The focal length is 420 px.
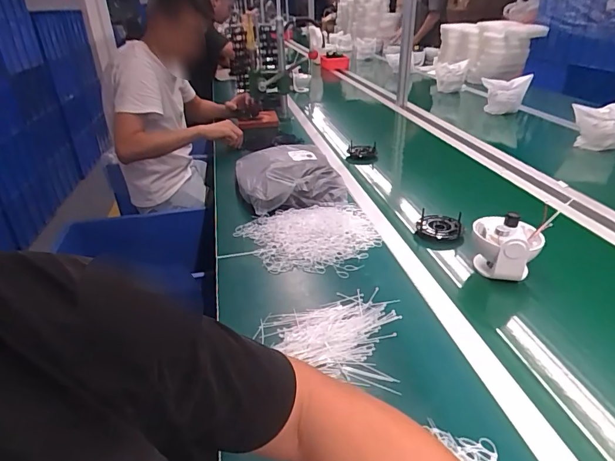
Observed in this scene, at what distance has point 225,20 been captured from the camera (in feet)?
7.166

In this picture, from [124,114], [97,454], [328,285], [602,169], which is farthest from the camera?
[602,169]

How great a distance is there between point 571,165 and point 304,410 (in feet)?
4.765

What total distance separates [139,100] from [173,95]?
19.7 cm

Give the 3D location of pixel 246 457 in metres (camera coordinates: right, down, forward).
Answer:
(-0.071, 0.263, 0.483)

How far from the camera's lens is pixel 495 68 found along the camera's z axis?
227.0 cm

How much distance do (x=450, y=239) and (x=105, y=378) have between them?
2.509 feet

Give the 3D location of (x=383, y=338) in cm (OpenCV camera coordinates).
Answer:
(11.4, 16.3, 62.6)

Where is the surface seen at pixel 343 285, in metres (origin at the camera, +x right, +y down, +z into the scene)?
(0.063, 0.098, 0.745)

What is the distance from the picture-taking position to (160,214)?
1.477m

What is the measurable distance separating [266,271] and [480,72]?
207.5 centimetres

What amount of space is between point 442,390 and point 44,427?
46.9 centimetres

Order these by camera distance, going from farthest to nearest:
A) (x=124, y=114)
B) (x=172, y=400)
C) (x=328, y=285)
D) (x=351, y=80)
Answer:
(x=351, y=80) > (x=124, y=114) > (x=328, y=285) > (x=172, y=400)

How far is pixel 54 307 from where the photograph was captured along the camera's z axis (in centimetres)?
22.8

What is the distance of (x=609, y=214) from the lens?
3.153 ft

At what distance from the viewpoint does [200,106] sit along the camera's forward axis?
168.6 centimetres

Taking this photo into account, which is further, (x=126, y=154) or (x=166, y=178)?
(x=166, y=178)

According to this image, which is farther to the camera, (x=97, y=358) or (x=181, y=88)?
(x=181, y=88)

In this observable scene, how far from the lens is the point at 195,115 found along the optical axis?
1705mm

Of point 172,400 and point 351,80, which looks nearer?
point 172,400

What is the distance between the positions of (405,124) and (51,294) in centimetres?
196.0

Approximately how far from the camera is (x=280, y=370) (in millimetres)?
358

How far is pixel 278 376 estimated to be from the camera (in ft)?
1.157
